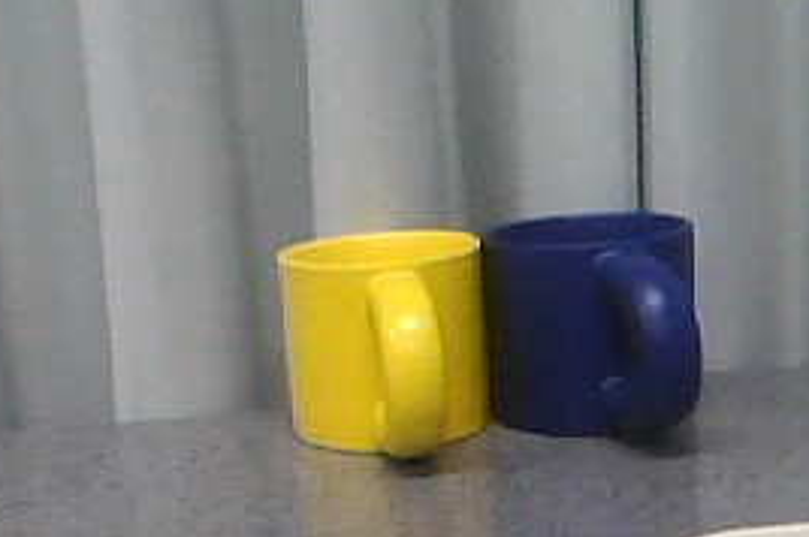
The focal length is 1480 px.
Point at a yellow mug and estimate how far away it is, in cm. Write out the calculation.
Location: (381, 306)
Edges: (287, 351), (483, 339)
Apparent size = √((483 − 287)² + (351 − 339)²) = 196 px
Real size ≈ 8.4 cm
Distance from the camera = focal length × real size / apparent size = 1480 × 8.4 / 196 = 63.4 cm
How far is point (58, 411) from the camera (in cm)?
74.3
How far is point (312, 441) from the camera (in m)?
0.646
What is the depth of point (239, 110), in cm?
70.3
